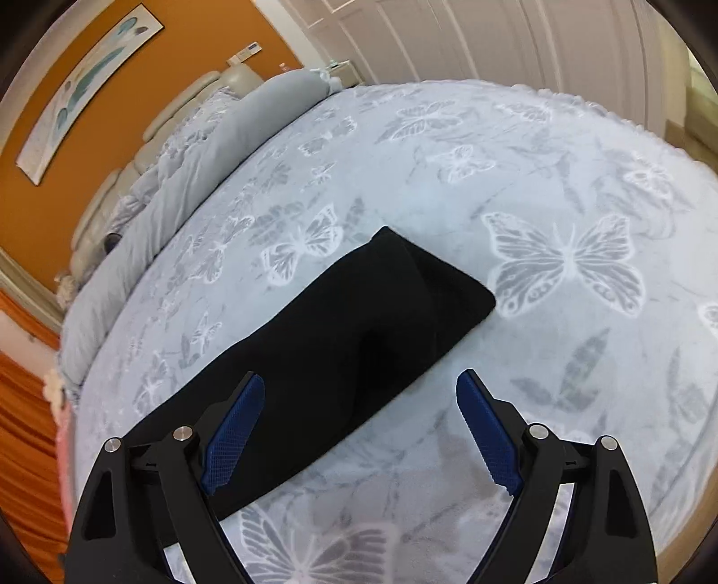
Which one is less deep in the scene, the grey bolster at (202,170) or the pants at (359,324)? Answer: pants
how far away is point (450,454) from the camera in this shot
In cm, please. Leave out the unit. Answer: 13.8
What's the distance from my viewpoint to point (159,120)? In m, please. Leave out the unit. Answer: 1.104
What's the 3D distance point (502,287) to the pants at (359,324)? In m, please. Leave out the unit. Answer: 0.105
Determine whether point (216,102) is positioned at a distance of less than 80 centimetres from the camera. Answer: No.
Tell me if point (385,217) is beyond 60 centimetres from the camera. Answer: No.
